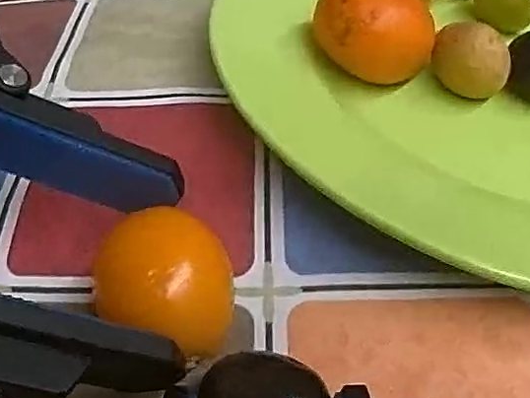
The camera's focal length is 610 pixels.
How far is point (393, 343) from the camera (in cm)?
14.5
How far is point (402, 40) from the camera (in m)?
0.178
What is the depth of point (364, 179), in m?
0.155
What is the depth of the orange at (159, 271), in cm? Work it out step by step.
Real size ~ 3.2 cm
Edges: (100, 243), (233, 308)
Size in pixels = sqrt((233 - 100)**2 + (308 - 243)**2) = 148 px
Depth = focal length * real size / size in pixels = 610 * 3.2 / 148 = 13.2 cm
